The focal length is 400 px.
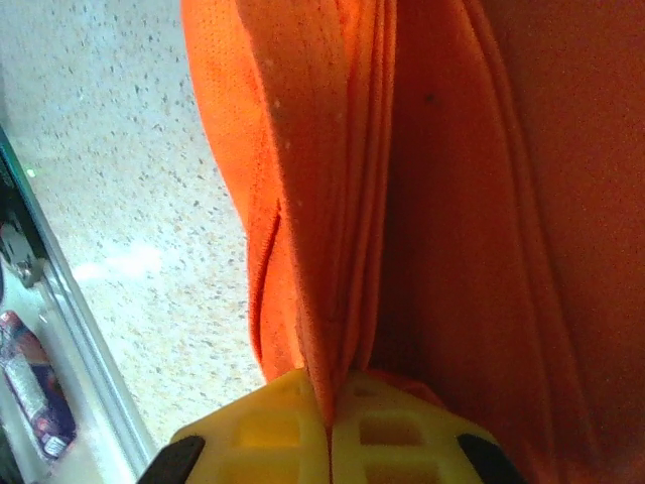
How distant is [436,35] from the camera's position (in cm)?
10.0

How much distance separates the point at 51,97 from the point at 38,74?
2.4cm

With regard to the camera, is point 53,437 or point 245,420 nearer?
point 245,420

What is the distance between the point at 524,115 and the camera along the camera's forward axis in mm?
99

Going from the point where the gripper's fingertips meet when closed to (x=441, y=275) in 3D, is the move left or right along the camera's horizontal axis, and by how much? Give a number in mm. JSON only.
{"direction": "right", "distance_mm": 32}

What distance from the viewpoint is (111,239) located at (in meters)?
0.27

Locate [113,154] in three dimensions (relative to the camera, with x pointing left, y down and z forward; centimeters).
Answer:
(12.9, -5.6, 24.0)

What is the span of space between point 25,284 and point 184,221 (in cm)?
28.5

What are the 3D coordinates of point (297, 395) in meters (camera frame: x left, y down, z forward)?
(0.005, 0.029, 0.077)

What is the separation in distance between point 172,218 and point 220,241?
1.60 inches

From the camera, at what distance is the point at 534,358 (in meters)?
0.10

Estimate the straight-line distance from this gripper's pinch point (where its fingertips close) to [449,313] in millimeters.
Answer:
43

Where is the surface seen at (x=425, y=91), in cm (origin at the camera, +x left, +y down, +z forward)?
(-2.7, -4.1, 10.4)

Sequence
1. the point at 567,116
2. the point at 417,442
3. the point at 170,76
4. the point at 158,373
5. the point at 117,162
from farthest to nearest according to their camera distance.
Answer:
the point at 158,373 > the point at 117,162 > the point at 170,76 > the point at 567,116 > the point at 417,442

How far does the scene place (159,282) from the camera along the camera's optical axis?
0.780ft

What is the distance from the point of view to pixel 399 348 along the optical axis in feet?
0.39

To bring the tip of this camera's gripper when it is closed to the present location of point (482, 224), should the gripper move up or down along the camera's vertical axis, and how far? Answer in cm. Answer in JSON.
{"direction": "up", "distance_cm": 4.0}

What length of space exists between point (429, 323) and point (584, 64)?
0.07 metres

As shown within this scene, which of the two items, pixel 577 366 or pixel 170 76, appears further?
pixel 170 76

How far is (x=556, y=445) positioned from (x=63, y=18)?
12.89 inches

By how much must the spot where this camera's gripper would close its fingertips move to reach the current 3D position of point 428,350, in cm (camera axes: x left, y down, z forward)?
(-3.0, -0.4, 2.4)

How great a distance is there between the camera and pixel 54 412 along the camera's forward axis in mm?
380

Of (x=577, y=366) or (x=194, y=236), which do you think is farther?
(x=194, y=236)

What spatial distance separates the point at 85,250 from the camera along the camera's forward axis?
0.982 feet

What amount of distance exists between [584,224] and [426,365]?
0.06 meters

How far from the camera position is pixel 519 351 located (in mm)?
105

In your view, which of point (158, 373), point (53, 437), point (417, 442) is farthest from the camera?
point (53, 437)
